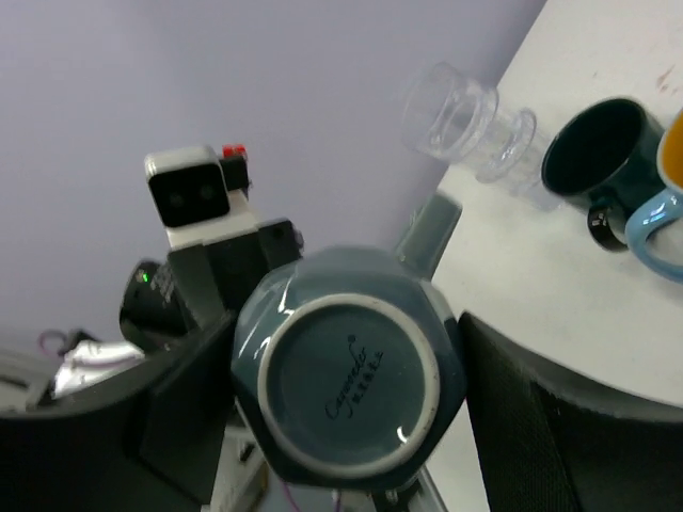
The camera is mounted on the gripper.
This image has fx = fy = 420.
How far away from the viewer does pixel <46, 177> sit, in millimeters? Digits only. 611
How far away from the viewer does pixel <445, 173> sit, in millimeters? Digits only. 745
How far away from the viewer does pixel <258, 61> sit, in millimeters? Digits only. 620
